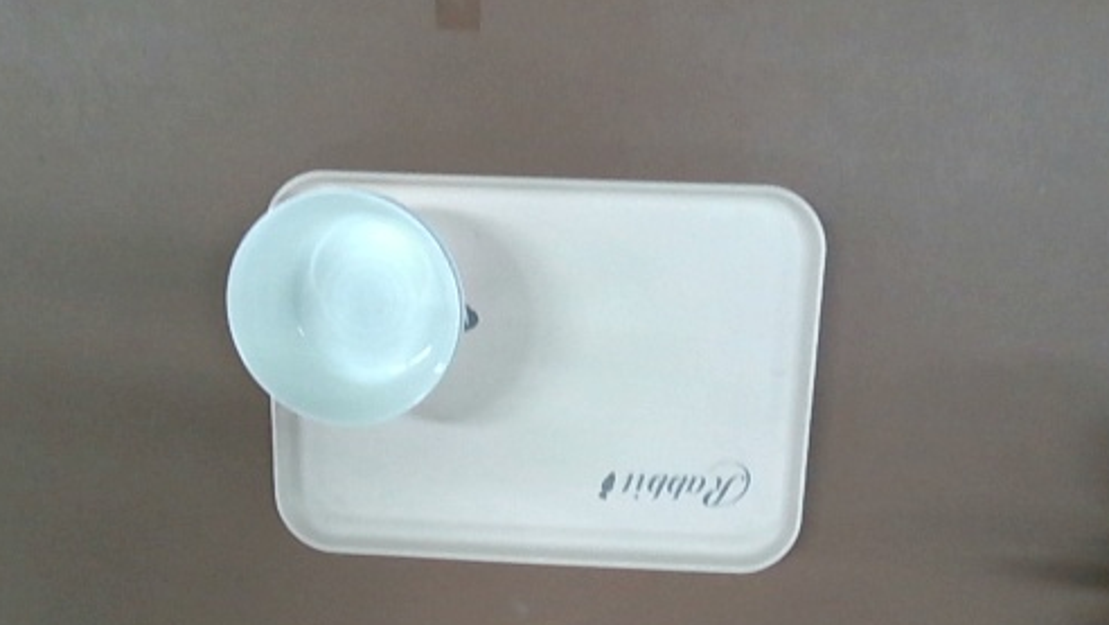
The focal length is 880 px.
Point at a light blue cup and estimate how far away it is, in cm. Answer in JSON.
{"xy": [343, 289], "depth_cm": 47.6}
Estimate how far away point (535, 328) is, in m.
0.493
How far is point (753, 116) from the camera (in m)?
0.465
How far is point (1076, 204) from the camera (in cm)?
46.6
